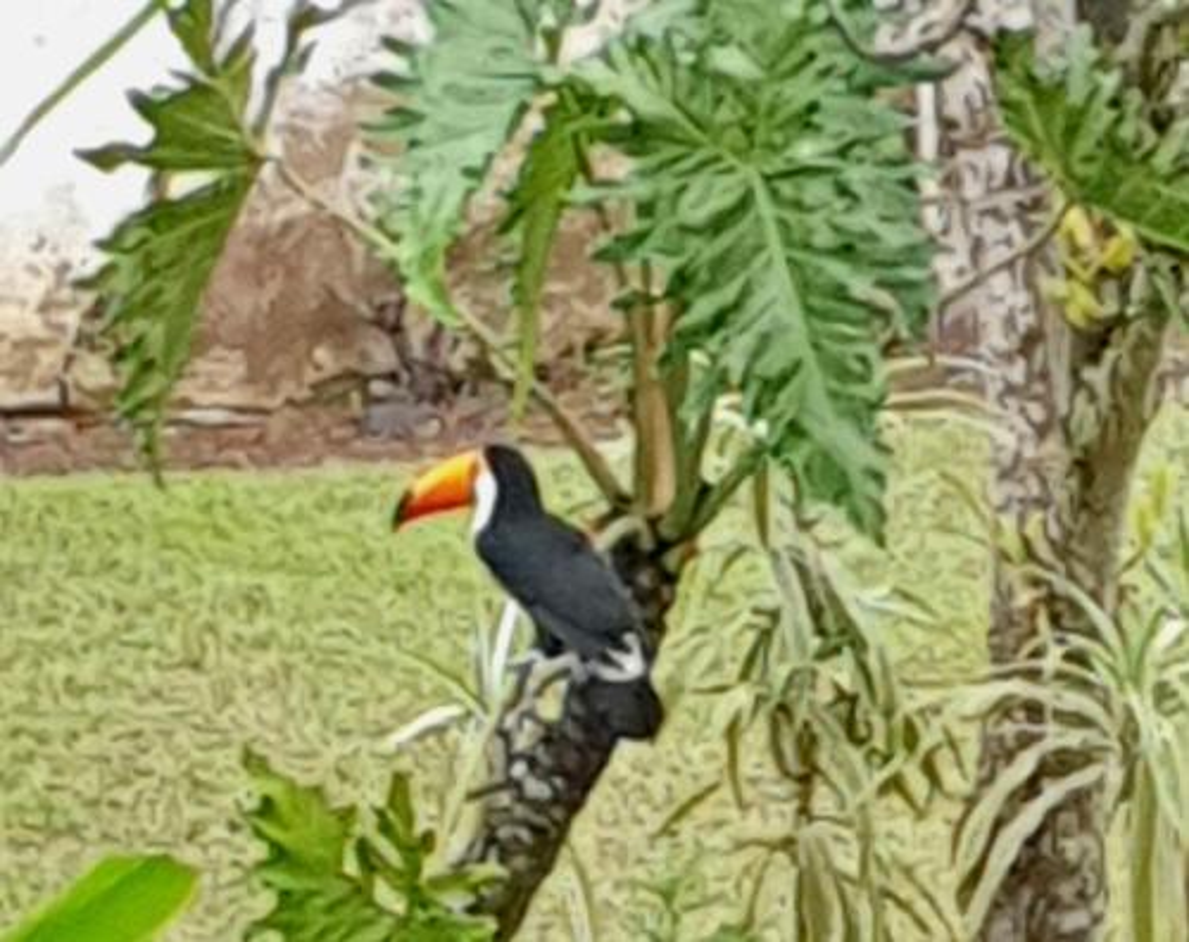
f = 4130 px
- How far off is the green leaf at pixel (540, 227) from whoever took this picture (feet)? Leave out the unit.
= 13.3
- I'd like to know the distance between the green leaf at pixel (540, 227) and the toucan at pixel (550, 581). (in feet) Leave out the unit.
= 2.1
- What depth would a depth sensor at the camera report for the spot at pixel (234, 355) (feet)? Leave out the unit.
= 15.8
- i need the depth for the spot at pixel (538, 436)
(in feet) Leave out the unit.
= 15.6
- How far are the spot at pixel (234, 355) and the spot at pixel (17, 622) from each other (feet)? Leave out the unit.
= 1.3
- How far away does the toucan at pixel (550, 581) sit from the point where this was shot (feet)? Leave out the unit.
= 15.0
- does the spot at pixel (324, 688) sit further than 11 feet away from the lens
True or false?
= true
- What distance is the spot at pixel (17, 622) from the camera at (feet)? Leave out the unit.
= 15.8
